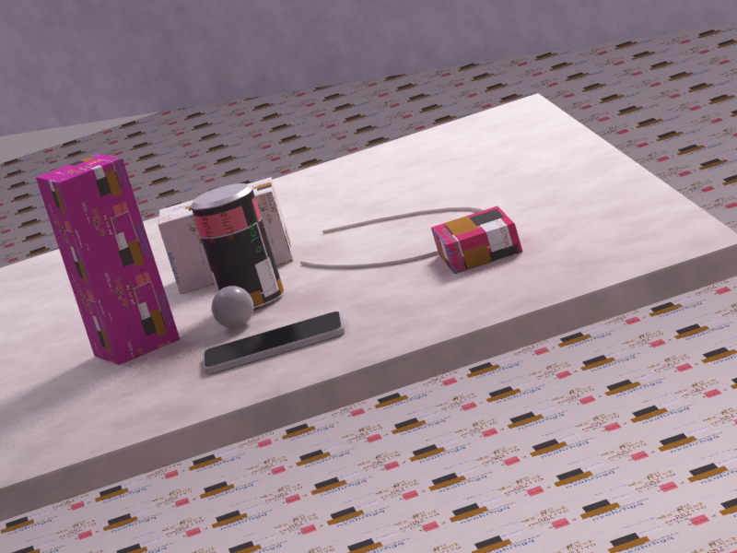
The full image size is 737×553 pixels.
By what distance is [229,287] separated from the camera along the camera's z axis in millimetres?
3080

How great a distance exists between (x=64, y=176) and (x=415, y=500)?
4.603 ft

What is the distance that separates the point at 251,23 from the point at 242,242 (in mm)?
4357

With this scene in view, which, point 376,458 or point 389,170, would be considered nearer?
point 389,170

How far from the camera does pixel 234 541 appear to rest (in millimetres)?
4395

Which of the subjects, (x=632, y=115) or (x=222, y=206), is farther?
(x=632, y=115)

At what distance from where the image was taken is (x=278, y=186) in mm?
3645

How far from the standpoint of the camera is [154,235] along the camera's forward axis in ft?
11.77

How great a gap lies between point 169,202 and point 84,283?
11.745 feet

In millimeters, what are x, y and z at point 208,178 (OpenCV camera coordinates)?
(-355, -218, 6770)

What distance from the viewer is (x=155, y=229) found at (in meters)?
3.61

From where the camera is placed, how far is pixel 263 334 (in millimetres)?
3007

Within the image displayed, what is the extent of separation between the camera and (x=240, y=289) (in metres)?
3.08

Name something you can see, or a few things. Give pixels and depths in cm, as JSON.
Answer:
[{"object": "phone", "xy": [273, 343], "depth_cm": 296.5}, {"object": "box", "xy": [108, 258], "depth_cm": 306.5}]

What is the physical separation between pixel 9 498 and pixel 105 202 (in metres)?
0.39

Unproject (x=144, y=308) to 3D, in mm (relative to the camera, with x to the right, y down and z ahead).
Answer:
(-227, 32, 3088)

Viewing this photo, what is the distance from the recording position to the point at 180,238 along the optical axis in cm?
327.0

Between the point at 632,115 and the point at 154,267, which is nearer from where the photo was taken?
the point at 154,267
